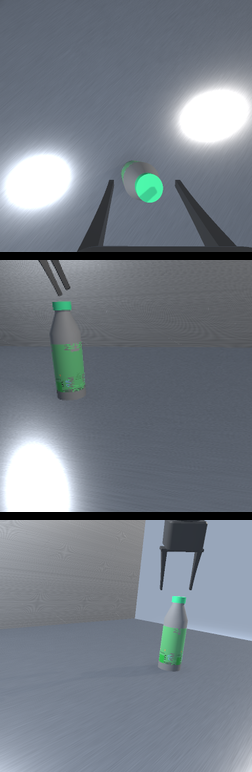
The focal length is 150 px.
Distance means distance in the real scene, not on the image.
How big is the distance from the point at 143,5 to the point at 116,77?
0.764ft

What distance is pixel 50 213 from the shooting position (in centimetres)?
29.2

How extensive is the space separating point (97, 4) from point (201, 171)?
503 millimetres

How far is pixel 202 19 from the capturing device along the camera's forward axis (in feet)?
1.375

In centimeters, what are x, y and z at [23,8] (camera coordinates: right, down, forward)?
(-25.6, -29.5, 38.8)

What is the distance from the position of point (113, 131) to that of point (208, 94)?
261 millimetres

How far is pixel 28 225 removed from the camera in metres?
0.286

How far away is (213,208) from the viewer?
0.311 meters

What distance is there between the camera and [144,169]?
190 millimetres

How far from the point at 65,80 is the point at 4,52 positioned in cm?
15.6

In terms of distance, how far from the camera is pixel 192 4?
0.428 metres

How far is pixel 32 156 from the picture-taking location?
0.313 metres

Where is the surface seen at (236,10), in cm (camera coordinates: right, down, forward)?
(33.3, -34.5, 43.5)

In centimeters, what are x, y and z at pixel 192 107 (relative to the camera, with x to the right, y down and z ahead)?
(16.7, -4.5, 35.9)

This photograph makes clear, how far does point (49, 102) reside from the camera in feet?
1.117

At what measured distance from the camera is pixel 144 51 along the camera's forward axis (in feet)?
1.261
